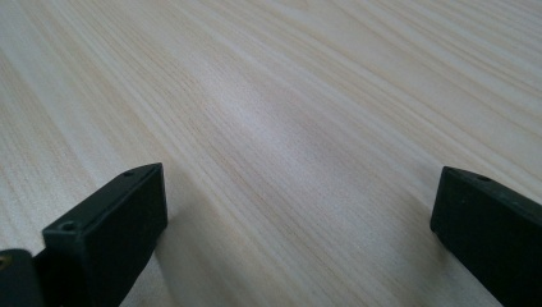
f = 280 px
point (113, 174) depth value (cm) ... 10.5
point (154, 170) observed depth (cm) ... 7.4
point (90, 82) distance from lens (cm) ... 12.8
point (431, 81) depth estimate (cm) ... 12.6
